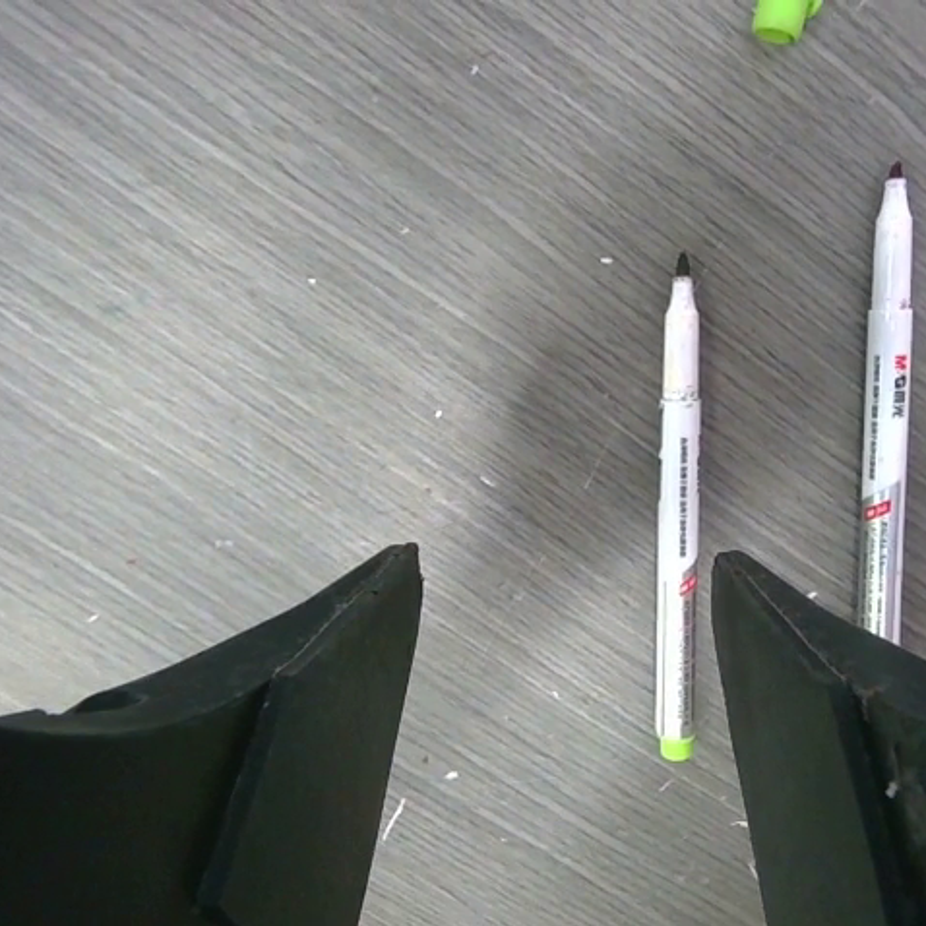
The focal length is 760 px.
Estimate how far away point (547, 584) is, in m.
0.208
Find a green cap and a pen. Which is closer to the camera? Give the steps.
Green cap: pixel (677, 750), depth ~ 20.8 cm
Pen: pixel (682, 405), depth ~ 18.5 cm
Comparison: 18.5 < 20.8
Answer: pen
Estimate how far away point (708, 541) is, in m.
0.203
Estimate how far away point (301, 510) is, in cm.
20.6
